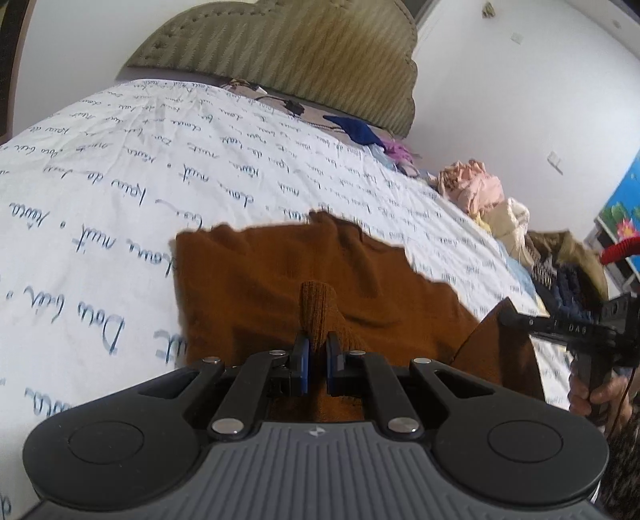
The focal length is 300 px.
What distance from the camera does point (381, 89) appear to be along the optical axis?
1635mm

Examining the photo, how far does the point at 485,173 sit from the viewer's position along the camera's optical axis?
4.010 ft

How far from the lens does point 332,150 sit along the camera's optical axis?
63.3 cm

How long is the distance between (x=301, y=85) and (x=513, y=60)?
6.252ft

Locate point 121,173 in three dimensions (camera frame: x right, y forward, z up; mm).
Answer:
(-193, 242, 93)

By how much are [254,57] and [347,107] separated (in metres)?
0.743

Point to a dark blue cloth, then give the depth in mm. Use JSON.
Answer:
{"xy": [360, 132], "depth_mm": 1178}

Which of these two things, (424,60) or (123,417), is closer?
(123,417)

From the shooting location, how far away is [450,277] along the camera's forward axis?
1.668 ft

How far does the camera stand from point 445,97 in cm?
205.4

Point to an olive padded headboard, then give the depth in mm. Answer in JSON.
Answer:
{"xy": [288, 52], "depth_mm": 1059}

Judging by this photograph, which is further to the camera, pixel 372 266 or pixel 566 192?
pixel 566 192

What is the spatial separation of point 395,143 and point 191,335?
1341 mm

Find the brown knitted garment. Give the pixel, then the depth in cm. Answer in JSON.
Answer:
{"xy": [280, 288], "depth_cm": 25.3}

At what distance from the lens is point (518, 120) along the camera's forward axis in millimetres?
1749

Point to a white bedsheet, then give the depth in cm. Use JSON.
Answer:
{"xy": [100, 192], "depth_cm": 21.3}

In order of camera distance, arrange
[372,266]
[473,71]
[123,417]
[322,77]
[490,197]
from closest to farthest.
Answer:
[123,417] → [372,266] → [490,197] → [322,77] → [473,71]

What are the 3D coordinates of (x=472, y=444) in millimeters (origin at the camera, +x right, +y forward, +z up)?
(33, 48, -37)

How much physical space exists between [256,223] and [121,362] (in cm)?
20.9

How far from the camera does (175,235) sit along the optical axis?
9.63 inches

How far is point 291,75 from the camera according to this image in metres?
1.173
